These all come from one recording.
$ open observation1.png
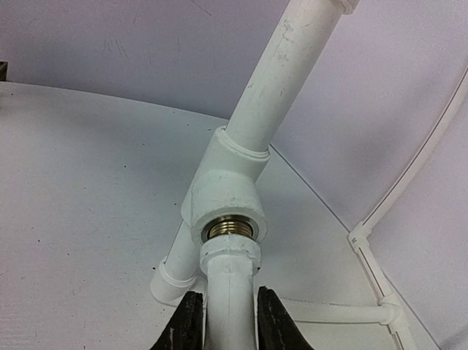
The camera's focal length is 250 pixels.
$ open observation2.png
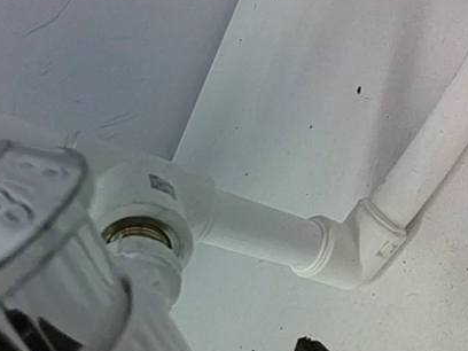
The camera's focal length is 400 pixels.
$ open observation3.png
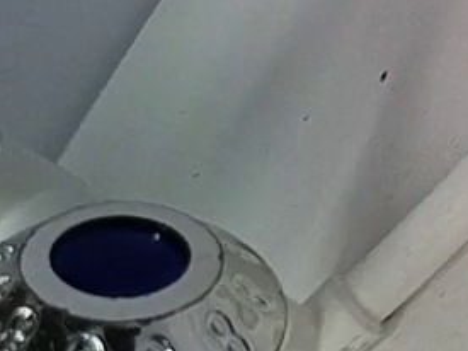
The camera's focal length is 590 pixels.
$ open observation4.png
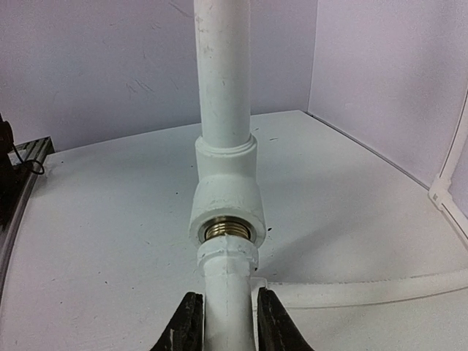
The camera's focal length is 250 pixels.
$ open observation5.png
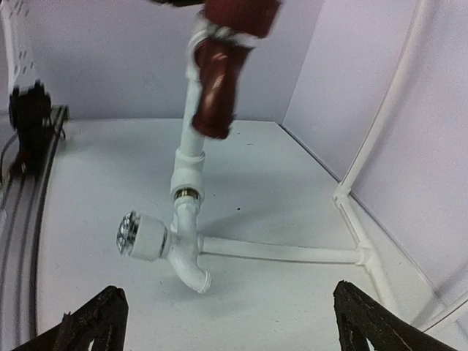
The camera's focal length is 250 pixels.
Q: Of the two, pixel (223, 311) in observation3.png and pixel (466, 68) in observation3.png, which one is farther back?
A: pixel (466, 68) in observation3.png
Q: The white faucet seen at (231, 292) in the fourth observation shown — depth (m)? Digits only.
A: 0.088
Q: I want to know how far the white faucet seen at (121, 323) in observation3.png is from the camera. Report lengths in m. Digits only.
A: 0.060
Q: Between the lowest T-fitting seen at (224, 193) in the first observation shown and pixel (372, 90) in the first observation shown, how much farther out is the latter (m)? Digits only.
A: 0.390
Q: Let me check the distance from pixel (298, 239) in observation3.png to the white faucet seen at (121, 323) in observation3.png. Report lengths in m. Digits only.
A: 0.258
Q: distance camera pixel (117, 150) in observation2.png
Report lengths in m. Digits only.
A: 0.145
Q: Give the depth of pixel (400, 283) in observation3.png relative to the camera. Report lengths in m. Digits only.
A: 0.233
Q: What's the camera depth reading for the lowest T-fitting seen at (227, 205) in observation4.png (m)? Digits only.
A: 0.116
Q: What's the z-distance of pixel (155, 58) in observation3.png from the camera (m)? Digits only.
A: 0.576
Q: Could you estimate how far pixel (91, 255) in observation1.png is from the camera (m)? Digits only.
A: 0.216
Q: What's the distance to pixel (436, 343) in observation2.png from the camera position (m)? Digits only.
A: 0.163
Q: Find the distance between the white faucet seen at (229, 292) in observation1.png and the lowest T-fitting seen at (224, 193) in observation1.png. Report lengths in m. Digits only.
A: 0.050
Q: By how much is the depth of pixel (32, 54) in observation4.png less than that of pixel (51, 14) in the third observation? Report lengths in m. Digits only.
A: 0.211
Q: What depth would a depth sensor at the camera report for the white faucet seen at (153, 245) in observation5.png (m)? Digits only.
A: 0.191
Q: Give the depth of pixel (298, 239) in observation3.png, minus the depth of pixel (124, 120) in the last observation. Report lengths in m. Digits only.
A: -0.359
